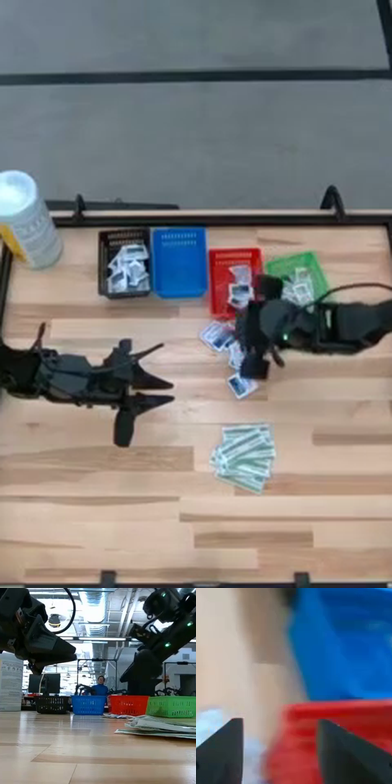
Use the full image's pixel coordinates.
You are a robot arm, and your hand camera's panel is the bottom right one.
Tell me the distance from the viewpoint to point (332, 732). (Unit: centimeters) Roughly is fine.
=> 10 cm.
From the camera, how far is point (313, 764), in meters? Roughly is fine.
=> 0.21 m.
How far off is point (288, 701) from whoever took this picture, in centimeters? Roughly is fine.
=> 25 cm.
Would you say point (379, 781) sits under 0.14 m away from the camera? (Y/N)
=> Y.
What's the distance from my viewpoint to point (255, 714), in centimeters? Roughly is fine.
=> 22 cm.
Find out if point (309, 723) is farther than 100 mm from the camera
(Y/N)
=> Y.
